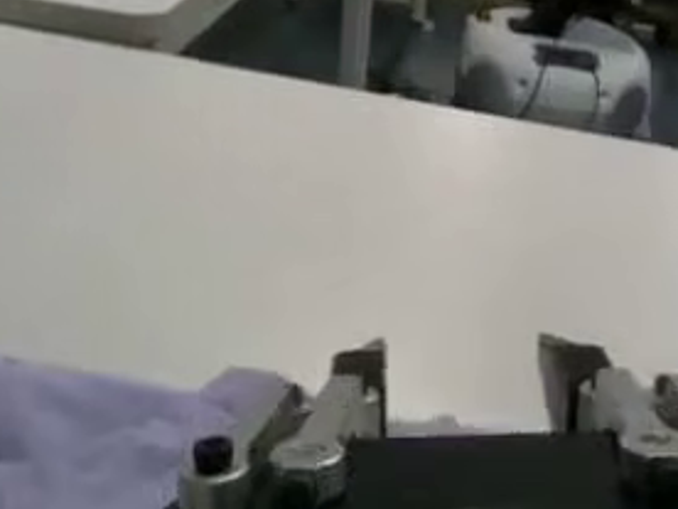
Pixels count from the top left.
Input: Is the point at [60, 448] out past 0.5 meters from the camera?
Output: no
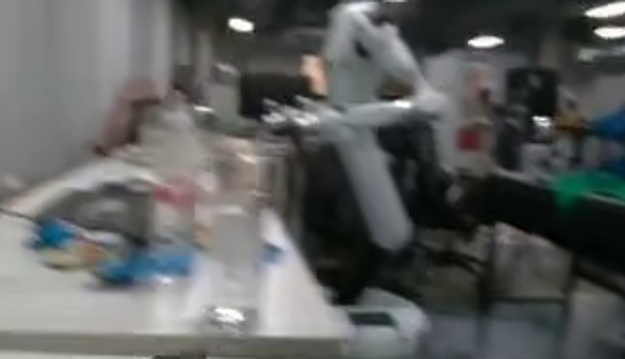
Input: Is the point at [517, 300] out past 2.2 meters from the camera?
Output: yes
